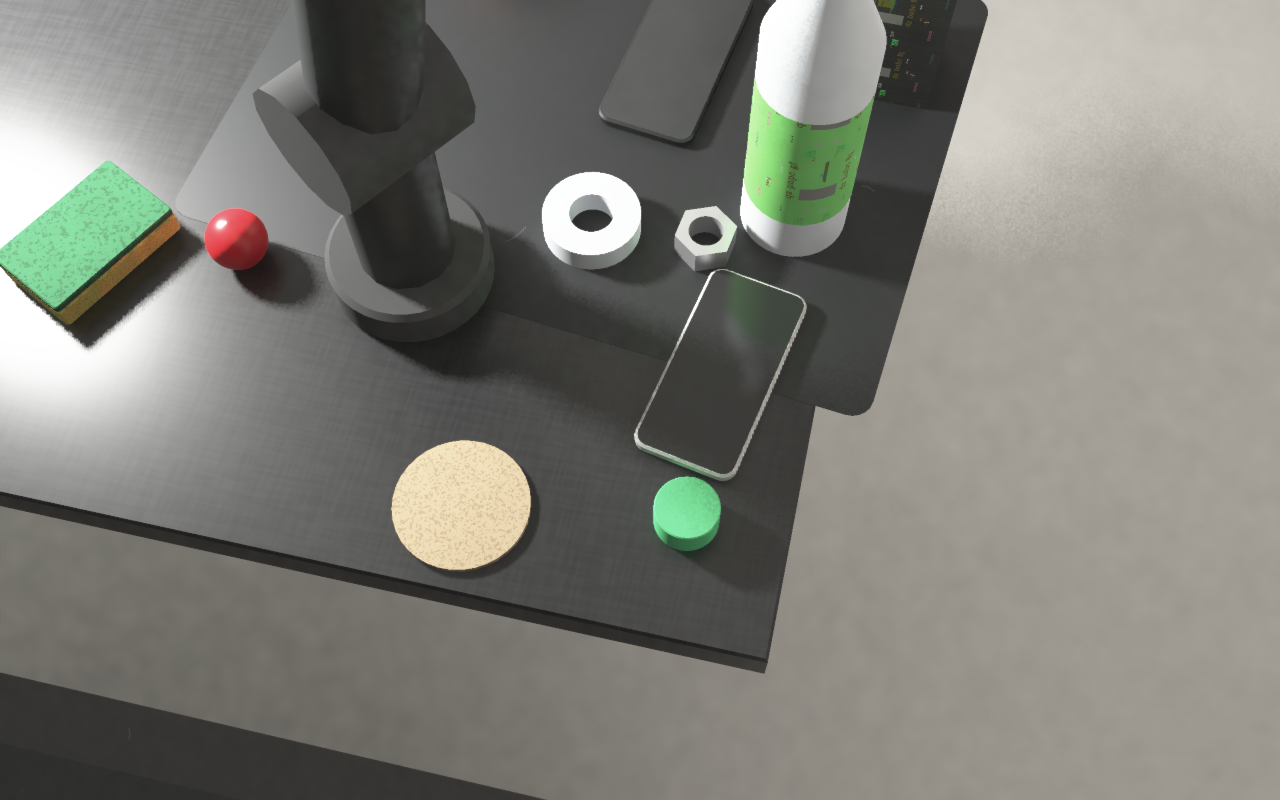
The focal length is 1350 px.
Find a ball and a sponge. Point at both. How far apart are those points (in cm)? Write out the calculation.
Ball: at (236, 239), depth ≈ 92.2 cm
Sponge: at (87, 241), depth ≈ 93.8 cm
Gap in the image plane ≈ 10.9 cm
Depth gap = 93.8 - 92.2 = 1.6 cm
Straight-line distance = √(gap in the image plane² + depth gap²) = √(10.9² + 1.6²) = 11.0 cm
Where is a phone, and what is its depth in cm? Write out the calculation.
Pixel: (721, 374)
Edge pixels: (673, 352), (770, 394)
Apparent size = √((770 - 673)² + (394 - 352)²) = 106 px
True size ≈ 7.1 cm
Distance from the camera = focal length × true size / apparent size = 1350 × 7.1 / 106 = 90.4 cm
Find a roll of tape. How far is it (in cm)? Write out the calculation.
Pixel: (589, 197)
Edge pixels: (542, 220), (640, 220)
Apparent size = 640 - 542 = 98 px
True size ≈ 6.9 cm
Distance from the camera = focal length × true size / apparent size = 1350 × 6.9 / 98 = 95.1 cm
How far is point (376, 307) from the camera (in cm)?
90.2
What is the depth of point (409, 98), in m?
0.738
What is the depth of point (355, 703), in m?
1.570
